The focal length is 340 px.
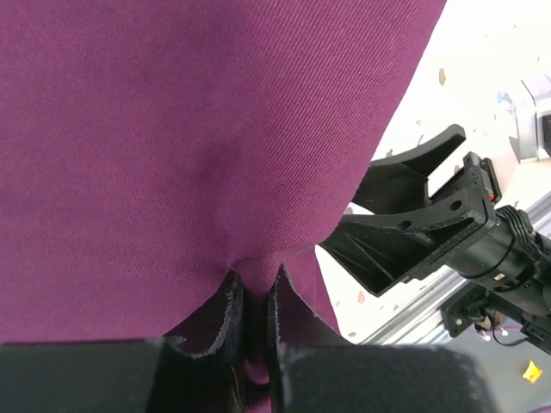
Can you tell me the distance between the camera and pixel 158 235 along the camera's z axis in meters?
0.148

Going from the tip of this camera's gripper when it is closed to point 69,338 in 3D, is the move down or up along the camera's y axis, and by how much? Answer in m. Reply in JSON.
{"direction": "down", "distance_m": 0.041}

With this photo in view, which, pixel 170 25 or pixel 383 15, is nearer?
pixel 383 15

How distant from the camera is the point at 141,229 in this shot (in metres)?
0.148

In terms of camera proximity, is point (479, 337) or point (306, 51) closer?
point (306, 51)

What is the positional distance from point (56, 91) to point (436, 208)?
20.6cm

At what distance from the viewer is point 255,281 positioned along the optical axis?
0.111 m

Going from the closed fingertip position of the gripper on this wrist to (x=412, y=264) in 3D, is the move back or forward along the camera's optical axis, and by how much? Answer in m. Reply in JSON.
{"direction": "forward", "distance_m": 0.080}

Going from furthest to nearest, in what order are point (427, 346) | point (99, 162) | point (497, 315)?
1. point (497, 315)
2. point (99, 162)
3. point (427, 346)

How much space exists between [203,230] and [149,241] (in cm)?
2.7

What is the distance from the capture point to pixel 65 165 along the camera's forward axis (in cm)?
14.4

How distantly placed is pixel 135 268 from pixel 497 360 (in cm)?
68.1

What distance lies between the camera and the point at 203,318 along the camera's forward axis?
0.084m

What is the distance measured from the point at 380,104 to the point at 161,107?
0.281ft

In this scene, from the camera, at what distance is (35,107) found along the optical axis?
13.7cm

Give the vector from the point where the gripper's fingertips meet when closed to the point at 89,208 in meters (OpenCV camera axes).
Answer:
(-0.077, -0.025, 0.000)

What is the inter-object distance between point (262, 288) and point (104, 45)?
0.363 ft

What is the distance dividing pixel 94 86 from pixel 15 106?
0.116 feet

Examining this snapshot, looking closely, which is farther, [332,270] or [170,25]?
[332,270]

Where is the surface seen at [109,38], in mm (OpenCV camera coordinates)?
(-66, -66, 128)

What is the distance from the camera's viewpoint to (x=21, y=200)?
0.149 meters

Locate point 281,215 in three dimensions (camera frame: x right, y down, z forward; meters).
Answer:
(0.000, 0.002, 0.106)

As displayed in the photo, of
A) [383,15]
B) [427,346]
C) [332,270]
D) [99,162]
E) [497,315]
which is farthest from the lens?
[497,315]

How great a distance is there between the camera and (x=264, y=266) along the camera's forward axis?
110 mm

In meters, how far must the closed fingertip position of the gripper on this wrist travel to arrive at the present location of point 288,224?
0.046

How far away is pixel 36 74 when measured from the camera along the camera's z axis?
0.438 feet

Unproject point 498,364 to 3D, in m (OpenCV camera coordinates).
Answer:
(0.396, 0.282, 0.602)
